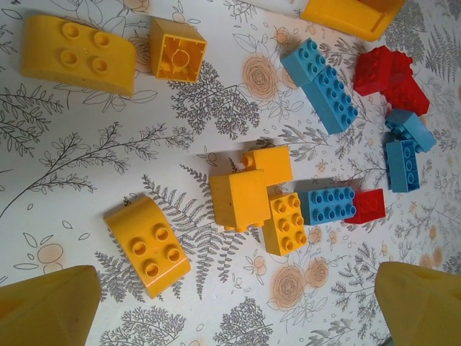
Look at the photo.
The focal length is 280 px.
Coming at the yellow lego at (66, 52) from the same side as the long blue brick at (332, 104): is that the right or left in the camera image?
Right
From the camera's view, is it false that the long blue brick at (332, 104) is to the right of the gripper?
No
